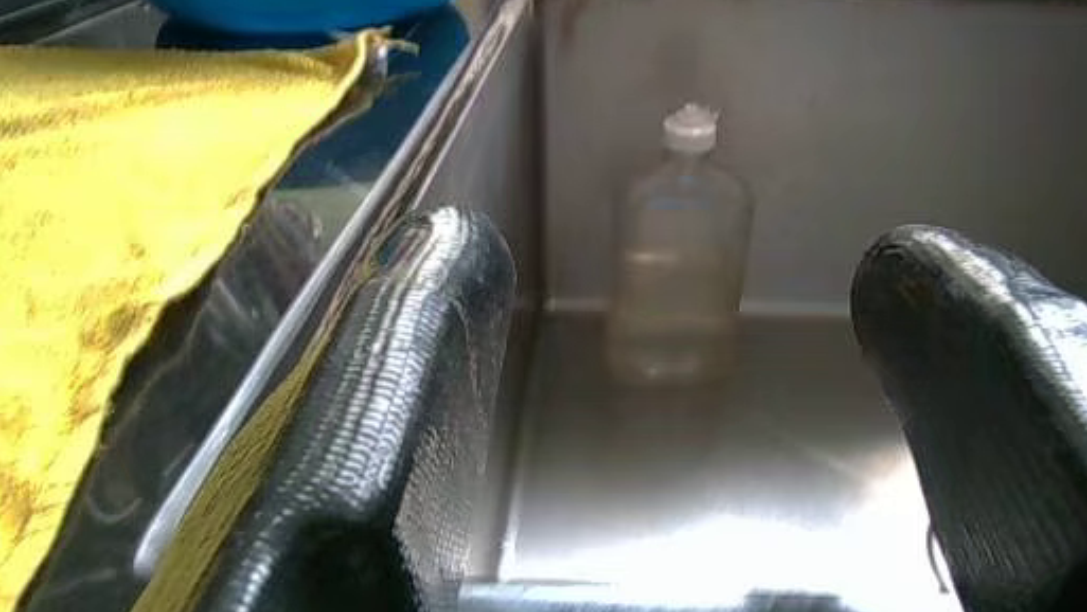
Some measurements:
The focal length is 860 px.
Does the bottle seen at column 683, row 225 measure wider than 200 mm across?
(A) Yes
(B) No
(B) No
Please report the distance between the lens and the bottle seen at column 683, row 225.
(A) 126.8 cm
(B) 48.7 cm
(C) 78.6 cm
(B) 48.7 cm
